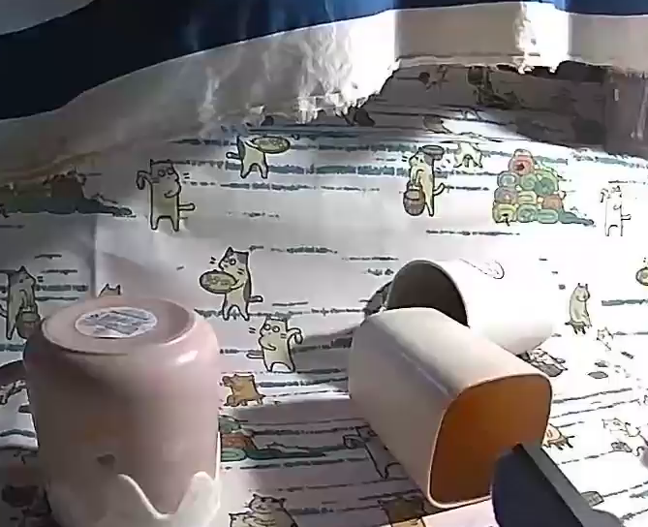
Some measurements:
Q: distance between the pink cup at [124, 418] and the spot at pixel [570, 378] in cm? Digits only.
32.6
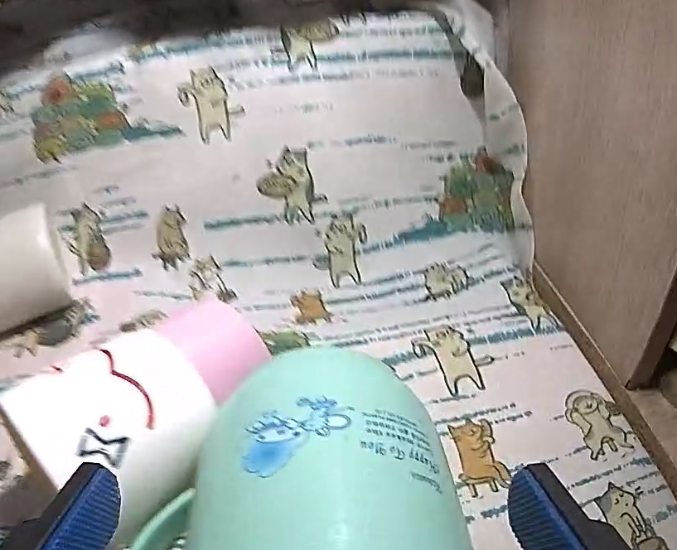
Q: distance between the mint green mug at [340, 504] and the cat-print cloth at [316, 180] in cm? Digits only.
26.3
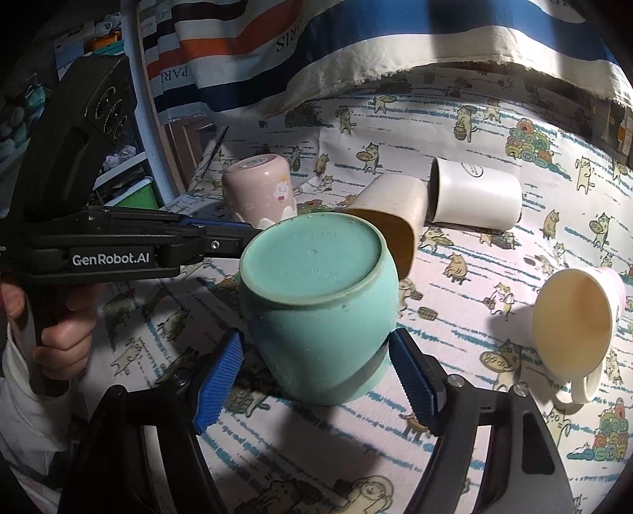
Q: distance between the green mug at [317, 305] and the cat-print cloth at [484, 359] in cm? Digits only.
13.9
